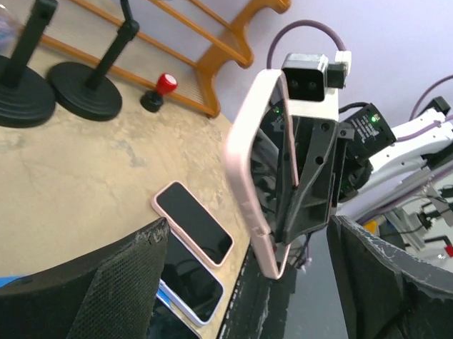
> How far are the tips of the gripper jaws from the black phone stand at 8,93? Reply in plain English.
The black phone stand at 8,93 sits 41.2cm from the gripper's fingertips.
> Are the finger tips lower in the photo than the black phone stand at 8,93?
Yes.
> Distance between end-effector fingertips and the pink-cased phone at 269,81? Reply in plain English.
The gap between the jaw tips and the pink-cased phone at 269,81 is about 7.4cm.
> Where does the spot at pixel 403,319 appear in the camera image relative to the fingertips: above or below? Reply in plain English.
In the camera image, the spot at pixel 403,319 is below the fingertips.
